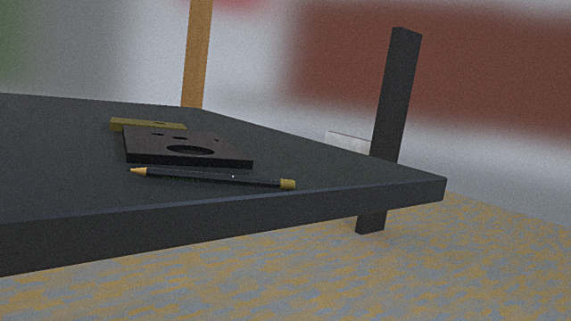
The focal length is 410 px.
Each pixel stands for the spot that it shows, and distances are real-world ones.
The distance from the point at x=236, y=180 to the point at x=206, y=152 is 9.7 cm.
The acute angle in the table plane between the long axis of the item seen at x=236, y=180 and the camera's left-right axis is 12°.
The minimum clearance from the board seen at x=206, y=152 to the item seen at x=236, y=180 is 3.6 cm.
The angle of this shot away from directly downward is 79°.
